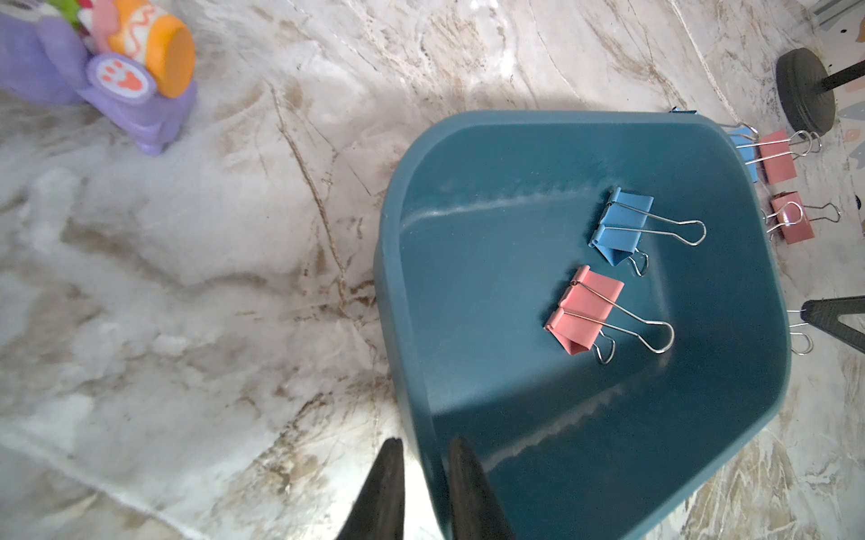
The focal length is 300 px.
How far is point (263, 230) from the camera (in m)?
0.138
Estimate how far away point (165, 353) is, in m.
0.120
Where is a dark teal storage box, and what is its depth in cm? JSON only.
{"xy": [596, 441], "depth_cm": 16.9}
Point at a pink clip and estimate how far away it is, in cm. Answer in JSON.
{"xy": [575, 330], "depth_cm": 18.6}
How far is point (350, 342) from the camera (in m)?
0.147
